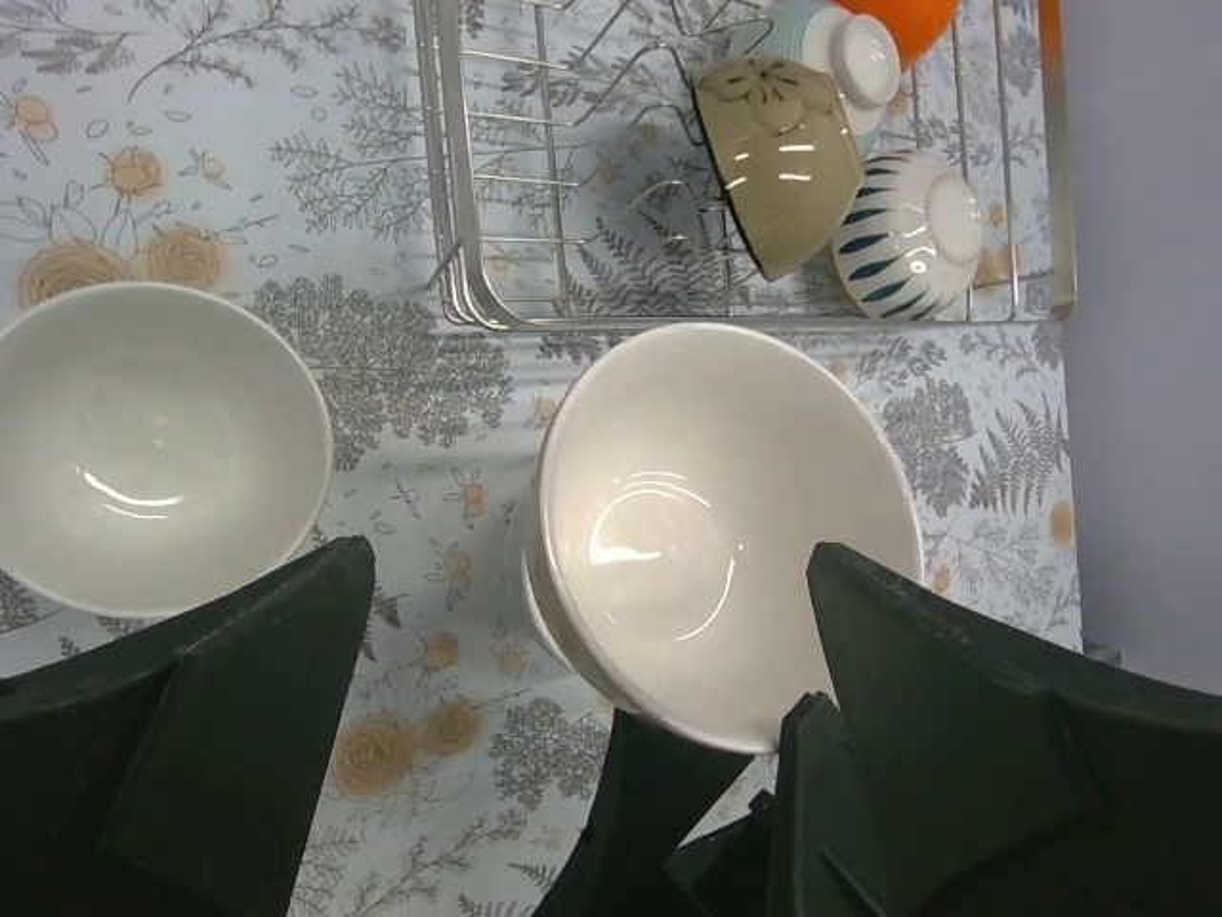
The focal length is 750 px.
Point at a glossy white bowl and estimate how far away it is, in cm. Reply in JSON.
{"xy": [707, 453], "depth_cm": 24.5}
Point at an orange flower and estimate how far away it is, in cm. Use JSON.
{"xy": [371, 763], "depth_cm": 35.6}
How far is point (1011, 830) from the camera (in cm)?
7.7
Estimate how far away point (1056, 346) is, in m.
0.660
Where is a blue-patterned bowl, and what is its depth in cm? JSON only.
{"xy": [909, 237], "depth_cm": 44.3}
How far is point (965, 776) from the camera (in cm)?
8.7
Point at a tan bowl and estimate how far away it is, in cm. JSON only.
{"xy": [774, 119], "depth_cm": 33.1}
